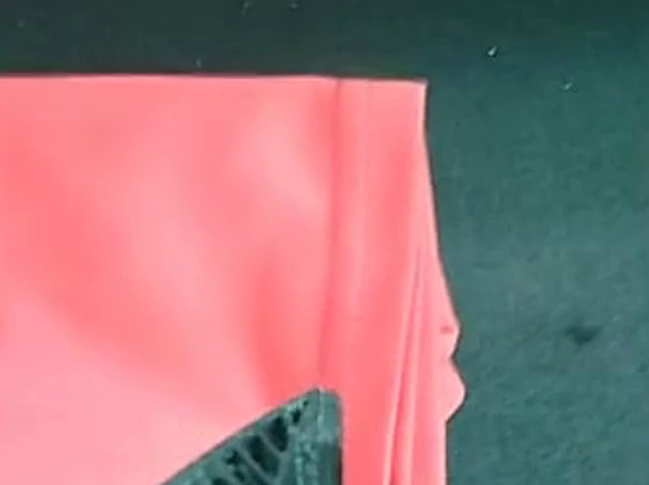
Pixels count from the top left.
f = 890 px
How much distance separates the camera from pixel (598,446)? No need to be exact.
About 8 inches.
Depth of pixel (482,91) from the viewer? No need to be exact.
The depth is 9 inches.
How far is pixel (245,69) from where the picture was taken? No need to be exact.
Somewhere near 9 inches.
